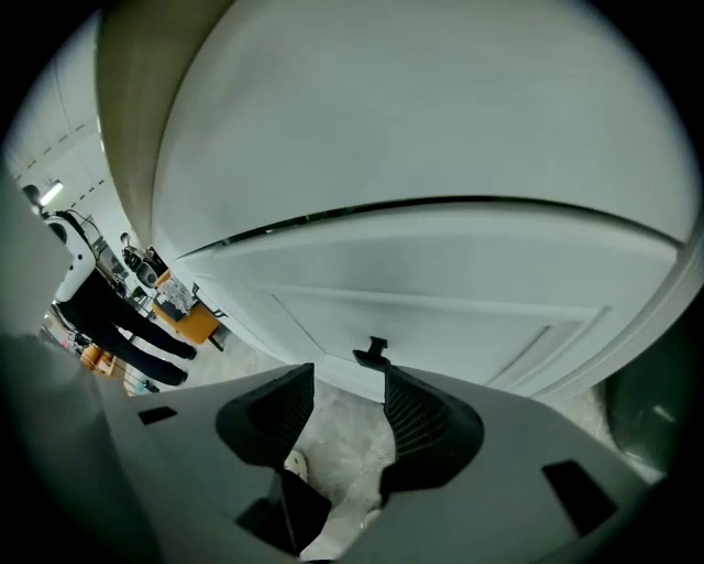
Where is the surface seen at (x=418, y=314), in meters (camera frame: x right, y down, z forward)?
(0.036, 0.016, 0.082)

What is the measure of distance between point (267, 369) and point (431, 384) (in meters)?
0.908

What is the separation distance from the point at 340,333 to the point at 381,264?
91 millimetres

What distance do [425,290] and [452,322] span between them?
27 mm

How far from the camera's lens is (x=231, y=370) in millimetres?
797

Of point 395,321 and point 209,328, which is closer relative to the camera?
point 395,321

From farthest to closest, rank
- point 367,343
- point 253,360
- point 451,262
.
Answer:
1. point 253,360
2. point 367,343
3. point 451,262

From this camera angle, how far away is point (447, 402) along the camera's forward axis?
5.3 centimetres

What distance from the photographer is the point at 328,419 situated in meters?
0.514

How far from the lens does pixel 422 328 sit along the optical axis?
0.297 ft

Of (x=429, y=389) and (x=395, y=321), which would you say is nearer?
(x=429, y=389)

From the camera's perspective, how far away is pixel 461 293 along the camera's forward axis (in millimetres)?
61

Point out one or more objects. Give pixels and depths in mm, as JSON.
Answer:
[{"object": "small black handle", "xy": [374, 354], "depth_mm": 129}]

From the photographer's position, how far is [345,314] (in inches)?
4.41

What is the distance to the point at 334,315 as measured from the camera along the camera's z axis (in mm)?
120

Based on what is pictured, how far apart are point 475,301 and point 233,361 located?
1.184 metres

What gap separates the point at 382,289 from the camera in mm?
79

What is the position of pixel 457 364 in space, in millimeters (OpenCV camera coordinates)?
(80, 60, 105)
